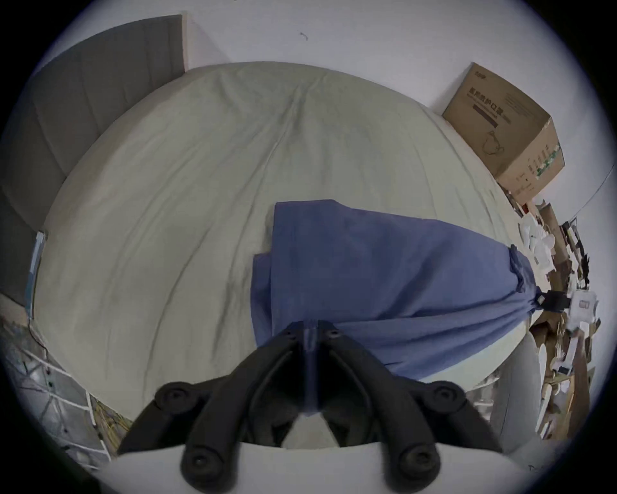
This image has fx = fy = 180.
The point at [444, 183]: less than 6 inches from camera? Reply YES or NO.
NO
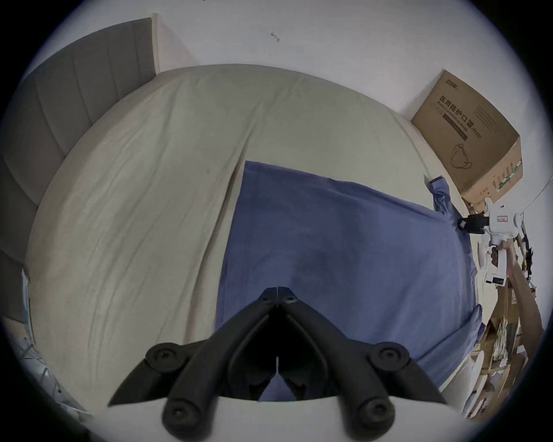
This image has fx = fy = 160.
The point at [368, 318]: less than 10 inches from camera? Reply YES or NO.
YES
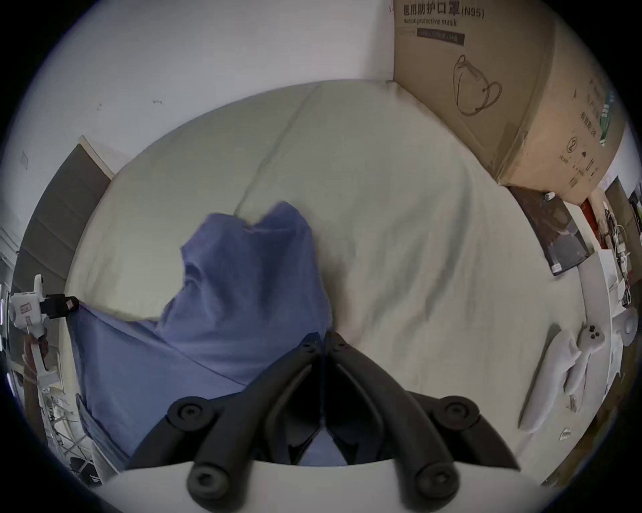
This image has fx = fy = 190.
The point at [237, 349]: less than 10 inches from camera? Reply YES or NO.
YES
